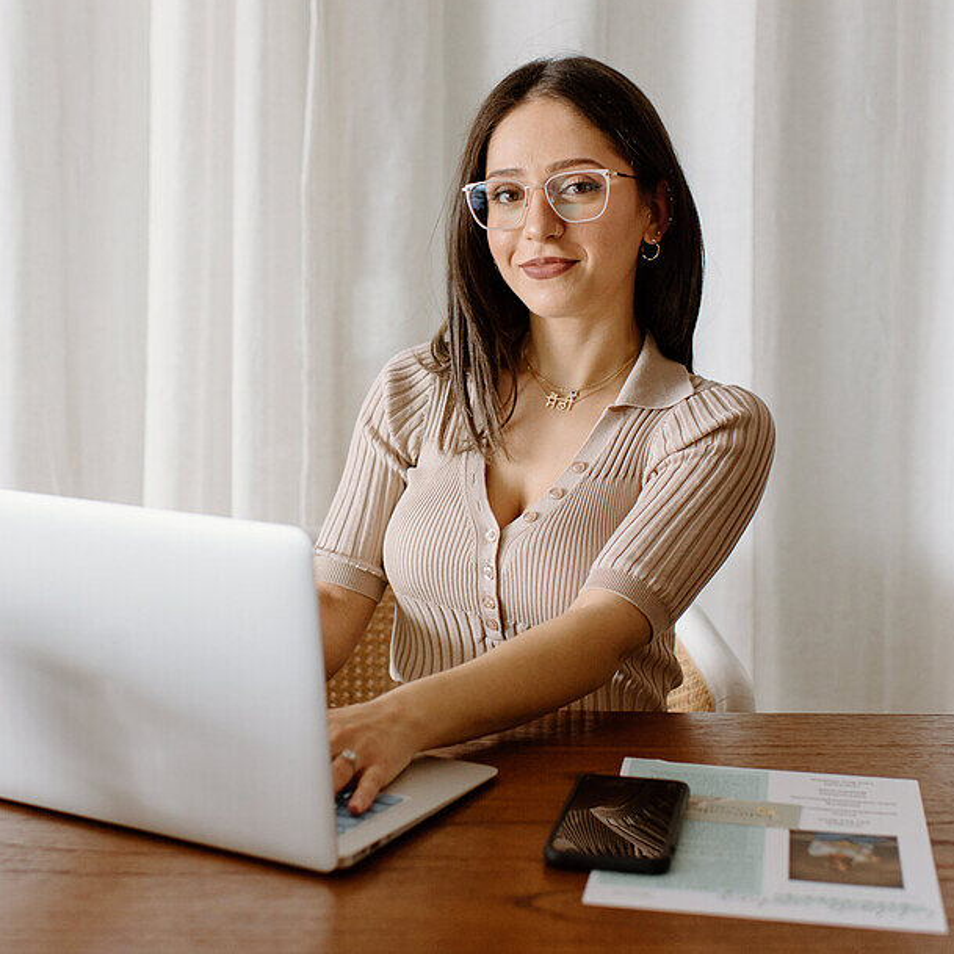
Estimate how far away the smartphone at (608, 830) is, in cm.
96.5
